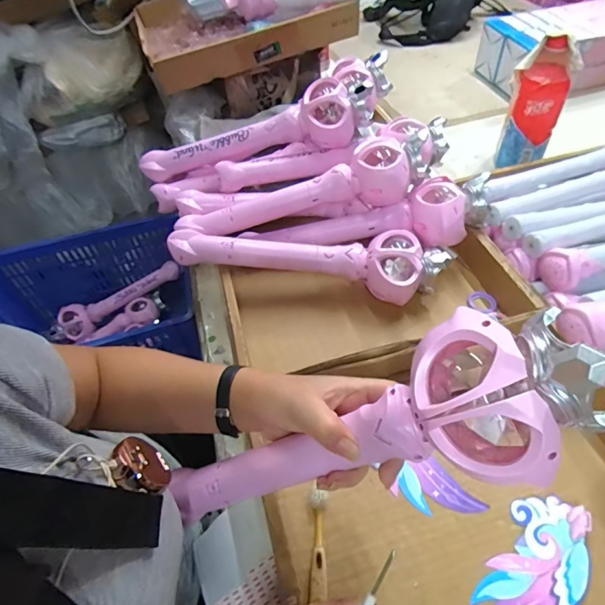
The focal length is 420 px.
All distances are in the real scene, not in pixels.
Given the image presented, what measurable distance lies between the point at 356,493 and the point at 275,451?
0.14 metres

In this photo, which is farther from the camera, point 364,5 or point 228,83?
point 364,5

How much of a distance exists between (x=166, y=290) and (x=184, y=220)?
0.52 m

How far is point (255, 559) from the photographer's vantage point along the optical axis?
1.302ft

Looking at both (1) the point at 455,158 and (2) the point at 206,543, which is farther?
(1) the point at 455,158

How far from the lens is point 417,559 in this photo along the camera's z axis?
38.5 cm

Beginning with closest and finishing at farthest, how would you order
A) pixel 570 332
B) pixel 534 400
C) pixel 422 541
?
pixel 534 400 → pixel 422 541 → pixel 570 332

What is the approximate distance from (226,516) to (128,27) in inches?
41.70

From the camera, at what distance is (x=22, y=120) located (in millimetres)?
1007

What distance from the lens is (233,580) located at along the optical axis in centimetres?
38.9

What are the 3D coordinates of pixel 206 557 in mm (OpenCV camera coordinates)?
(-95, 252, 411)

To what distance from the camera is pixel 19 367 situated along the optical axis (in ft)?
0.78

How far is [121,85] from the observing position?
38.91 inches

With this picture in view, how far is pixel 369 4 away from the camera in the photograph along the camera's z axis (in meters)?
1.41

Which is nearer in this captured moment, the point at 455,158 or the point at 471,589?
the point at 471,589

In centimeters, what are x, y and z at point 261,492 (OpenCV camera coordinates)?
(-3.3, 15.4, 33.7)

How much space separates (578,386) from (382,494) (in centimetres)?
26.8

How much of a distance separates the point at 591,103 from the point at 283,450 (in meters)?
1.08

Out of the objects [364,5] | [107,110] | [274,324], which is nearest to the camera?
[274,324]

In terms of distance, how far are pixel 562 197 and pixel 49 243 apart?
1.03 metres

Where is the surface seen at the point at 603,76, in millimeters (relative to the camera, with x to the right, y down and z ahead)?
(685, -516, 947)

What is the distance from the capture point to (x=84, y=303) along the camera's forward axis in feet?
3.56

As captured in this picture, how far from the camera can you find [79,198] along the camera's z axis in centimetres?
118.6
